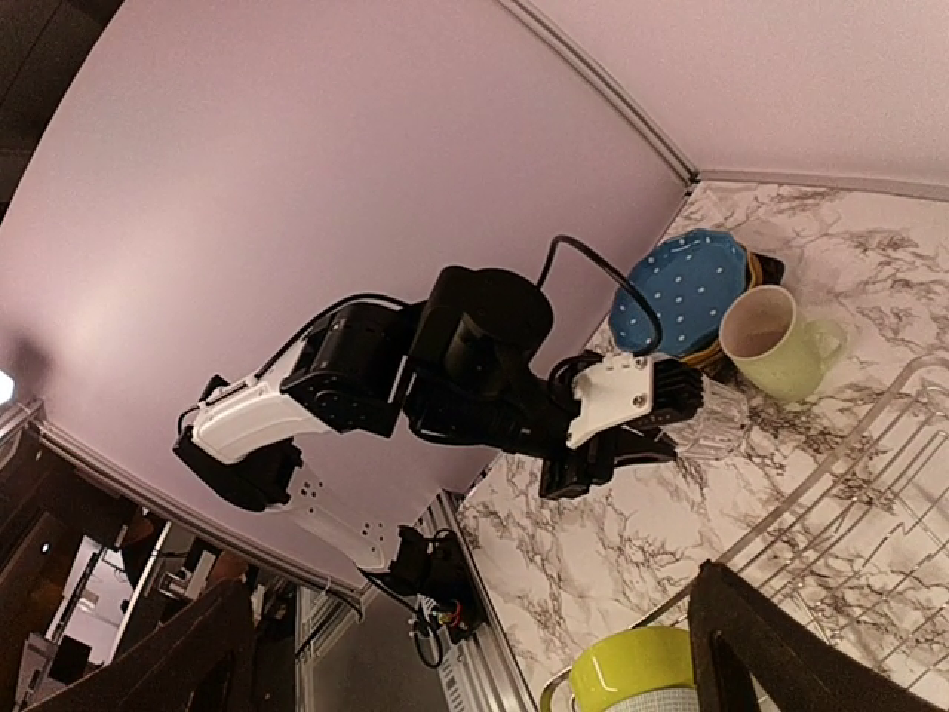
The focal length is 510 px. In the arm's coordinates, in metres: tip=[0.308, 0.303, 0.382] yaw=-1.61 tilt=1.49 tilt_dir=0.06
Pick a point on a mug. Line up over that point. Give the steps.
Mug: at (786, 352)
Spot straight below the gripper: (856, 704)
Offset right in the image ~ 0.094 m (as if seen from straight overhead; perspective puts the point's pixel left of the landing spot)
Offset up in the image ~ 0.264 m
Image right, in the arm's axes = (cos(yaw), sin(yaw)) = (cos(-1.61), sin(-1.61)) = (-0.039, -0.999)
Image up, in the arm's axes = (-sin(yaw), cos(yaw)) = (0.999, -0.039)
Move = offset right * image right + offset up * image up = 0.094 * (-0.039, -0.999) + 0.264 * (0.999, -0.039) = (0.260, -0.104) m
Goal = tip + move = (0.308, 0.303) + (0.260, -0.104) = (0.568, 0.199) m
Length of the move = sqrt(0.260**2 + (-0.104)**2) = 0.280 m
Lined up already (within 0.02 m)? 0.280 >= 0.02, so no
